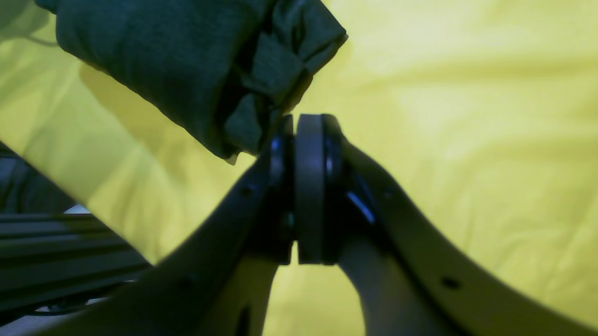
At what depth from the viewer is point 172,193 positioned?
266mm

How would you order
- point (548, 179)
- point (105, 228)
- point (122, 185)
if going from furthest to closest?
point (105, 228) → point (122, 185) → point (548, 179)

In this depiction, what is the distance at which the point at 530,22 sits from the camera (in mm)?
215

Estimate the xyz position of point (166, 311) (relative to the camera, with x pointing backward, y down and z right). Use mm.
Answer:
(-53, 21, -19)

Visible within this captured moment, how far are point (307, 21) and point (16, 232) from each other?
1.014 ft

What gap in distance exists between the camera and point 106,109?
293mm

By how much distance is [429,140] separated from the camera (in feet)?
0.72

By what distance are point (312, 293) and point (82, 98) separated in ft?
0.80

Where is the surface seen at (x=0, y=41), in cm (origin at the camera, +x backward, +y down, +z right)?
(-33.4, -11.8, -27.6)

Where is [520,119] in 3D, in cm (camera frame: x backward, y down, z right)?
(-20.8, -3.0, 13.4)

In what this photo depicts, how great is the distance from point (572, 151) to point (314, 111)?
156 mm

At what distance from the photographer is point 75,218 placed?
15.61 inches

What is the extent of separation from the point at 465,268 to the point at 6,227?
386 mm

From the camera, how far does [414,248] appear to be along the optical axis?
0.07 meters

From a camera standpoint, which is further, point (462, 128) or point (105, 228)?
point (105, 228)

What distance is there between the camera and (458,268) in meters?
0.06

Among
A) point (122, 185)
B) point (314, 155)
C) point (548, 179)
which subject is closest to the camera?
point (314, 155)

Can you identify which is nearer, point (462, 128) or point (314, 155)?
point (314, 155)

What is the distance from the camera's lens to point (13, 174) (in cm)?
107.8

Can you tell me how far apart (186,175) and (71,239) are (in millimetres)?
188

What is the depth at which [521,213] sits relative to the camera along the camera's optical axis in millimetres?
200

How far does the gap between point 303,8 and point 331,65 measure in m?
0.04

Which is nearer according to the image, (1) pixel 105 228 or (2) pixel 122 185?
(2) pixel 122 185
